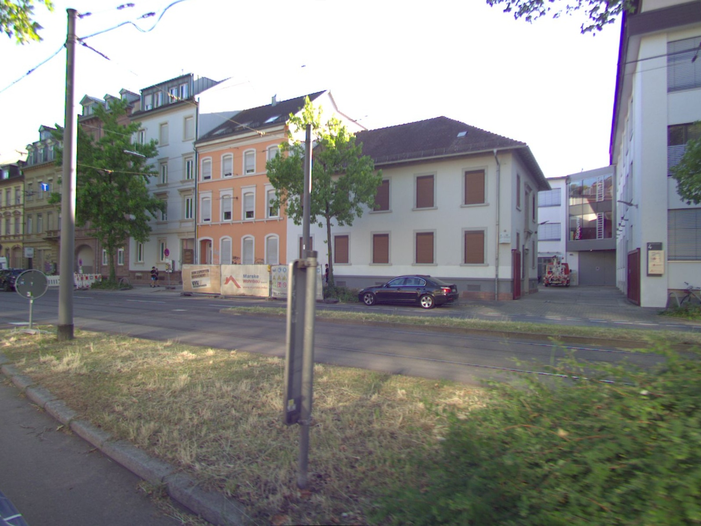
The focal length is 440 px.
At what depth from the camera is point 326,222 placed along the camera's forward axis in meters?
23.8

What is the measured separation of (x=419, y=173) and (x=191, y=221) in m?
20.0

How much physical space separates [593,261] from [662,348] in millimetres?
43438

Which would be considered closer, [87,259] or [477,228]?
[477,228]

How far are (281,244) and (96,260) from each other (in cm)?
2302

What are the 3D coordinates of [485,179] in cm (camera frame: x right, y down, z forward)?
(730, -443, 2425)

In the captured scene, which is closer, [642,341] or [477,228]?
[642,341]

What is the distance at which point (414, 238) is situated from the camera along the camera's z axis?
26.1 m

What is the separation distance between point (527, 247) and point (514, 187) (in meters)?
5.19

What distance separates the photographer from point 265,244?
31.6 metres

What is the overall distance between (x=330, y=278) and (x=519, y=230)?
1147 centimetres

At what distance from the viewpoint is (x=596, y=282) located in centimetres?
4788

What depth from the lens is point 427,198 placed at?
25825 mm

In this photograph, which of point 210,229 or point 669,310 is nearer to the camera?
point 669,310

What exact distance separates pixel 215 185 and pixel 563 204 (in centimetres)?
3729

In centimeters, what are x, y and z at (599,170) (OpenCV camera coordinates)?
(2519, -919, 4614)

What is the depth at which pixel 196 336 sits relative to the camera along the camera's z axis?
10481mm

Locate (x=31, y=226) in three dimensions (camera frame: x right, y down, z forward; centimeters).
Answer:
(-3697, -405, 4842)

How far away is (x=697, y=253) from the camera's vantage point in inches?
791

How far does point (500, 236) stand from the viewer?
77.6ft

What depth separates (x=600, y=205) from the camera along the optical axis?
1822 inches

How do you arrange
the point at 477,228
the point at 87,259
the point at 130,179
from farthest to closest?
the point at 87,259 → the point at 130,179 → the point at 477,228

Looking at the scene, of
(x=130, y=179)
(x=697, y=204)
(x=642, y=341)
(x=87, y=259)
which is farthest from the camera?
(x=87, y=259)
